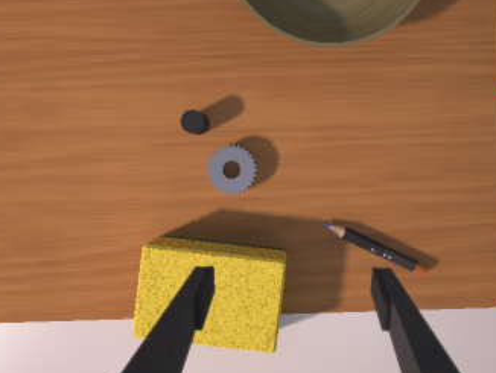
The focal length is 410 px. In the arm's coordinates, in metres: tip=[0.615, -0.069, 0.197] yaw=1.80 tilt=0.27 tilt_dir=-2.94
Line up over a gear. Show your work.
Gear: at (221, 174)
Spot straight below the gripper: (292, 203)
Error right in the picture ≈ -0.056 m
Error up in the picture ≈ 0.024 m
Picture right, in the arm's axes = (cos(yaw), sin(yaw)) = (cos(1.80), sin(1.80)) = (-0.227, 0.974)
Picture up, in the arm's axes = (-sin(yaw), cos(yaw)) = (-0.974, -0.227)
Move = error right × picture right + error up × picture up = -0.056 × (-0.227, 0.974) + 0.024 × (-0.974, -0.227) = (-0.011, -0.060) m
New position = tip + move = (0.615, -0.069) + (-0.011, -0.060) = (0.604, -0.129) m
Distance to move = √((-0.011)² + (-0.060)²) = 0.061 m
Lined up before moving (within 0.02 m)? 0.061 ≥ 0.02, so no
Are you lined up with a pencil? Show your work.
Pencil: at (379, 248)
Spot straight below the gripper: (292, 203)
Error right in the picture ≈ 0.070 m
Error up in the picture ≈ -0.035 m
Picture right, in the arm's axes = (cos(yaw), sin(yaw)) = (cos(1.80), sin(1.80)) = (-0.227, 0.974)
Picture up, in the arm's axes = (-sin(yaw), cos(yaw)) = (-0.974, -0.227)
Move = error right × picture right + error up × picture up = 0.070 × (-0.227, 0.974) + (-0.035) × (-0.974, -0.227) = (0.018, 0.076) m
New position = tip + move = (0.615, -0.069) + (0.018, 0.076) = (0.633, 0.007) m
Distance to move = √(0.018² + 0.076²) = 0.078 m
Lined up (within 0.02 m)? 0.078 ≥ 0.02, so no
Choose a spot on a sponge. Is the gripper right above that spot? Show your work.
Sponge: at (236, 290)
Spot straight below the gripper: (292, 203)
Error right in the picture ≈ -0.040 m
Error up in the picture ≈ -0.058 m
Picture right, in the arm's axes = (cos(yaw), sin(yaw)) = (cos(1.80), sin(1.80)) = (-0.227, 0.974)
Picture up, in the arm's axes = (-sin(yaw), cos(yaw)) = (-0.974, -0.227)
Move = error right × picture right + error up × picture up = -0.040 × (-0.227, 0.974) + (-0.058) × (-0.974, -0.227) = (0.066, -0.026) m
New position = tip + move = (0.615, -0.069) + (0.066, -0.026) = (0.681, -0.095) m
Distance to move = √(0.066² + (-0.026)²) = 0.071 m
Lined up (within 0.02 m)? 0.071 ≥ 0.02, so no
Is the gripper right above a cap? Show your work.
Cap: at (195, 122)
Spot straight below the gripper: (292, 203)
Error right in the picture ≈ -0.075 m
Error up in the picture ≈ 0.064 m
Picture right, in the arm's axes = (cos(yaw), sin(yaw)) = (cos(1.80), sin(1.80)) = (-0.227, 0.974)
Picture up, in the arm's axes = (-sin(yaw), cos(yaw)) = (-0.974, -0.227)
Move = error right × picture right + error up × picture up = -0.075 × (-0.227, 0.974) + 0.064 × (-0.974, -0.227) = (-0.045, -0.088) m
New position = tip + move = (0.615, -0.069) + (-0.045, -0.088) = (0.570, -0.157) m
Distance to move = √((-0.045)² + (-0.088)²) = 0.099 m
Lined up (within 0.02 m)? 0.099 ≥ 0.02, so no
